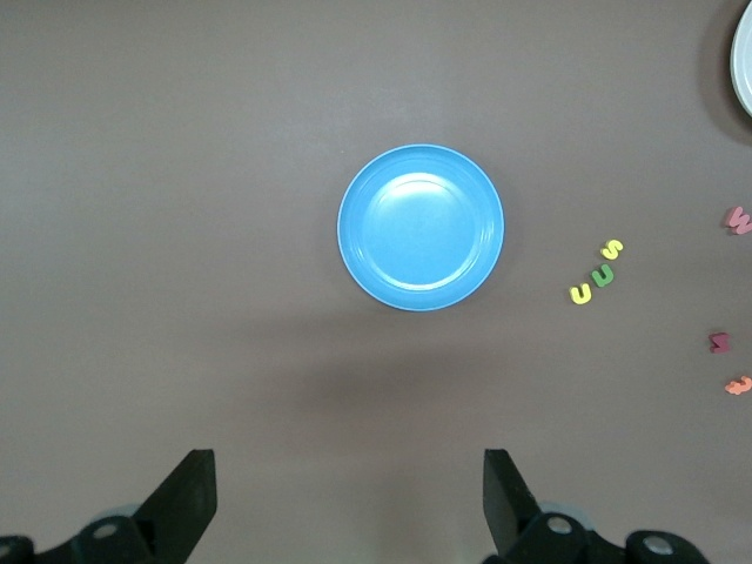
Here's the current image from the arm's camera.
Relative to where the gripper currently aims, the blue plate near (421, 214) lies 6.0 cm to the right and 11.6 cm up.
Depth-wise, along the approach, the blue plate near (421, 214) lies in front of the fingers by 40.4 cm.
